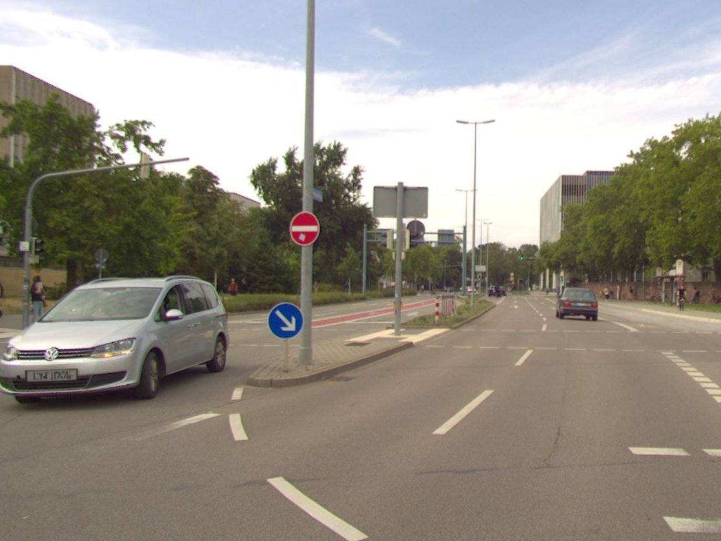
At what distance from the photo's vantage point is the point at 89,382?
29.3ft

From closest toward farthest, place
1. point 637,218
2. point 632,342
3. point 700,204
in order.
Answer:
point 632,342 < point 700,204 < point 637,218

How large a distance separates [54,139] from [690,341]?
35932mm

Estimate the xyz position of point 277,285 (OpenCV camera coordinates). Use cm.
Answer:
(-873, 151, 7155)

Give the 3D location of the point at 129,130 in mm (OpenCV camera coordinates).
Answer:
(-14413, -8647, 43281)

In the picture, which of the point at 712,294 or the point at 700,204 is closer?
the point at 700,204

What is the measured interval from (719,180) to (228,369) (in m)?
52.1

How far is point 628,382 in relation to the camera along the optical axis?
9494 mm

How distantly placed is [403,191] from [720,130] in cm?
5393

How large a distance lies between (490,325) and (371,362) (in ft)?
40.5

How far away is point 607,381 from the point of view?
9594 mm

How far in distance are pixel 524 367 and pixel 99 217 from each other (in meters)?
32.5

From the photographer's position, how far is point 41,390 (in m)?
9.64

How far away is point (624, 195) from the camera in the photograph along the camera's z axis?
2682 inches

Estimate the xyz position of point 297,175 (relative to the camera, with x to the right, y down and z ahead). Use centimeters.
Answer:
(-716, -1088, 7812)

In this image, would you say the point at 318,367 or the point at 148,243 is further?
the point at 148,243

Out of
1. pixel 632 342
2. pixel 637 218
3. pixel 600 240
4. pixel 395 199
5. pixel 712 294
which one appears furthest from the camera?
pixel 600 240

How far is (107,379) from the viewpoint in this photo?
29.8 ft

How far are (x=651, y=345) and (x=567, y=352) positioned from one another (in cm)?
312

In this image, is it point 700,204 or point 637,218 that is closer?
point 700,204

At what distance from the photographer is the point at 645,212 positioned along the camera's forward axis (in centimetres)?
6451

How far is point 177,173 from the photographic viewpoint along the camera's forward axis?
42.7m

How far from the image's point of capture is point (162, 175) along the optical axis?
43408 millimetres
